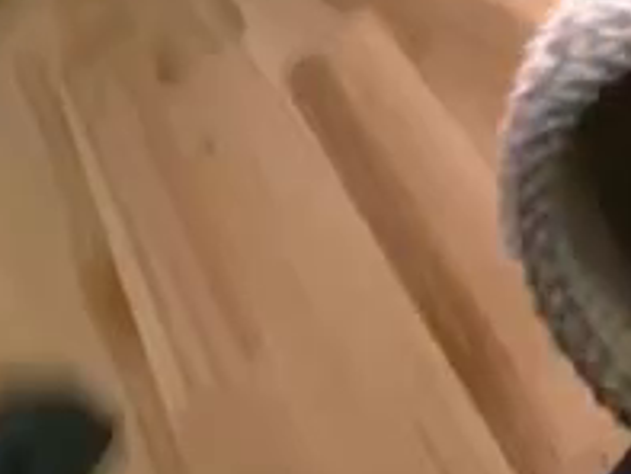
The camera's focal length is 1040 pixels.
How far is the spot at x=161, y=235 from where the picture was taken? 41.9 centimeters
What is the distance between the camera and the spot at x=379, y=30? 41.4 centimeters
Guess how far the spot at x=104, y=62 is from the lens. 51.0 centimeters
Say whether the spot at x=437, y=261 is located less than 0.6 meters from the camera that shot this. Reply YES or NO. YES
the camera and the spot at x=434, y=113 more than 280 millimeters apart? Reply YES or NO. YES
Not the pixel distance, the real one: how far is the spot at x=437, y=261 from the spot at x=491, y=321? 3.4 centimeters
